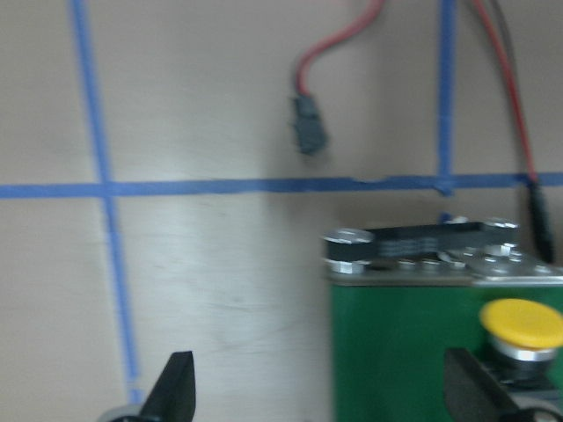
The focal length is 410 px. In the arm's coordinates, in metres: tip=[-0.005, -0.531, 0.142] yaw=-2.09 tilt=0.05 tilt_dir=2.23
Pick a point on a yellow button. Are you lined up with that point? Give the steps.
Yellow button: pixel (526, 324)
Spot straight below the gripper: (305, 256)
Gap right in the image ≈ 0.118 m
Gap up in the image ≈ -0.017 m
Image right, in the arm's axes = (cos(yaw), sin(yaw)) = (cos(-2.09), sin(-2.09)) = (-0.496, -0.868)
Image up, in the arm's axes = (-sin(yaw), cos(yaw)) = (0.868, -0.496)
Move = gap right * image right + gap up * image up = 0.118 * (-0.496, -0.868) + (-0.017) * (0.868, -0.496) = (-0.073, -0.094) m
New position = tip + move = (-0.005, -0.531) + (-0.073, -0.094) = (-0.078, -0.625) m
Length of the move = sqrt((-0.073)^2 + (-0.094)^2) = 0.119 m
Lined up (within 0.02 m)? 0.119 >= 0.02, so no
